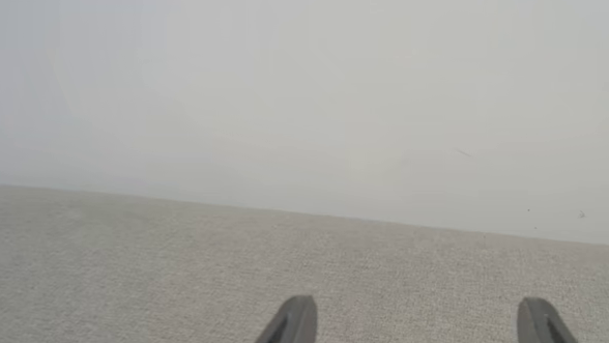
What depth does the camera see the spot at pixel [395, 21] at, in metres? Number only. 0.576
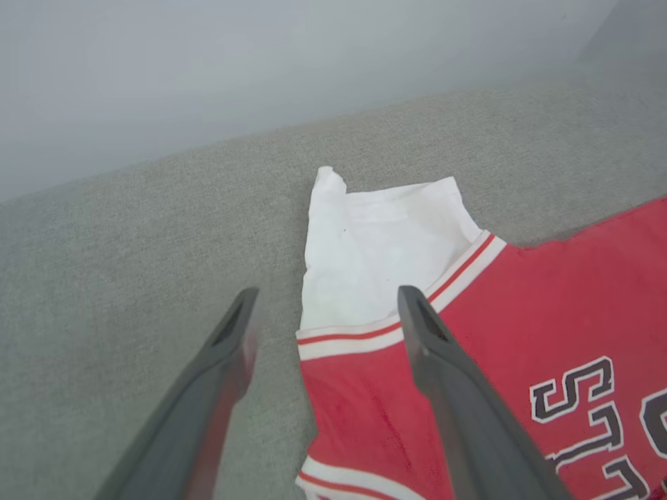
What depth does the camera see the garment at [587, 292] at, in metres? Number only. 0.249
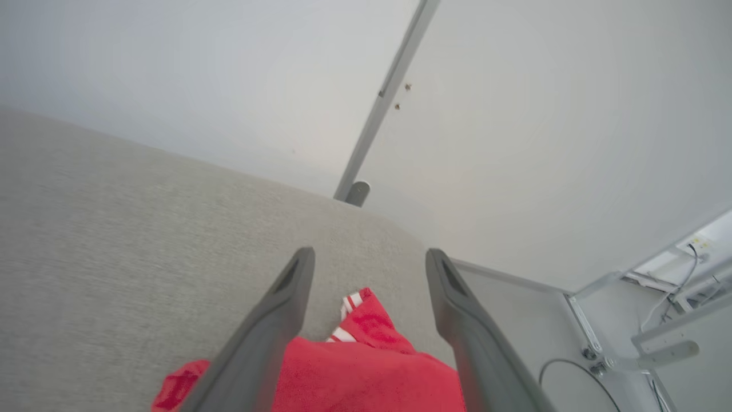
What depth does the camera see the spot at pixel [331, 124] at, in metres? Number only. 0.500
